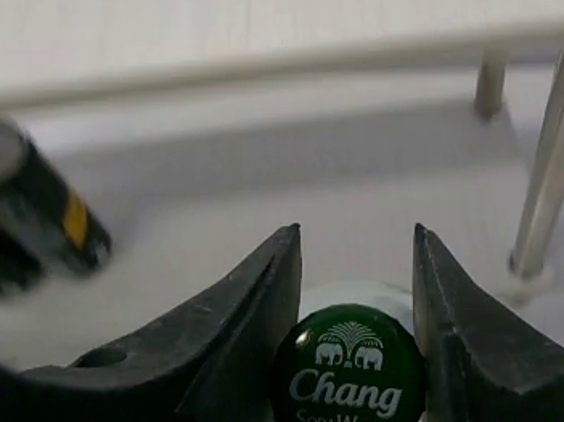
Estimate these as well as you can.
<question>The spot at pixel (153, 262) is how far from the camera? Roughly is fine.</question>
<answer>554 millimetres</answer>
<question>Need to know if the spot at pixel (351, 419) is further from the camera than the spot at pixel (47, 82). Return a boolean.</question>
<answer>false</answer>
<question>Determine whether the spot at pixel (455, 138) is located at a distance greater than 280 millimetres from the camera. Return a boolean.</question>
<answer>true</answer>
<question>Which is nearer to the camera, would you say: the spot at pixel (119, 130) or the spot at pixel (233, 385)?</question>
<answer>the spot at pixel (233, 385)</answer>
<question>What's the distance from my viewpoint to the spot at pixel (29, 45)? Roughly is fine.</question>
<answer>290 millimetres</answer>
